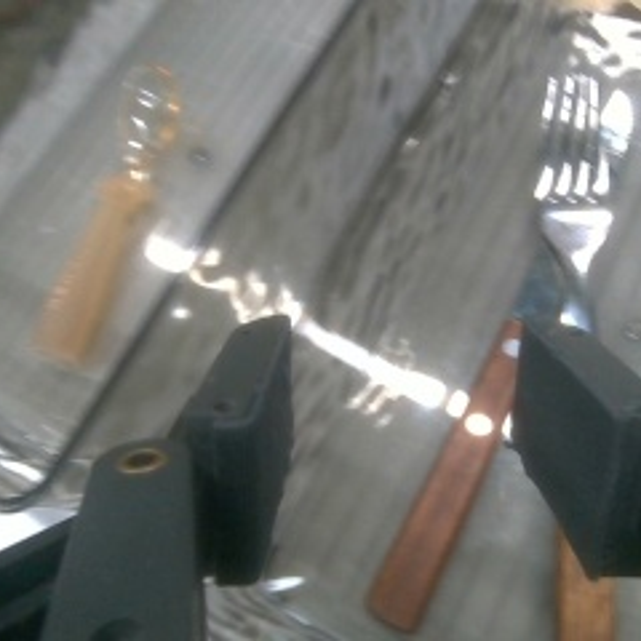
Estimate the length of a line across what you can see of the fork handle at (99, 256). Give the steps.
Actual size ≈ 7.7 cm
Endpoints: (54, 356), (135, 179)
Size in pixels = sqrt((135 - 54)^2 + (356 - 179)^2) = 195 px
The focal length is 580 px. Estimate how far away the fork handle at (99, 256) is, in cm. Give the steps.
Depth = focal length * actual size / size in pixels = 580 * 7.7 / 195 = 22.9 cm
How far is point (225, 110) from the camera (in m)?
0.25
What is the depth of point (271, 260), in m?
0.18
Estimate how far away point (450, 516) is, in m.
0.17
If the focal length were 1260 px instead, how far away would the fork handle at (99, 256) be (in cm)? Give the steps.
Depth = focal length * actual size / size in pixels = 1260 * 7.7 / 195 = 49.8 cm
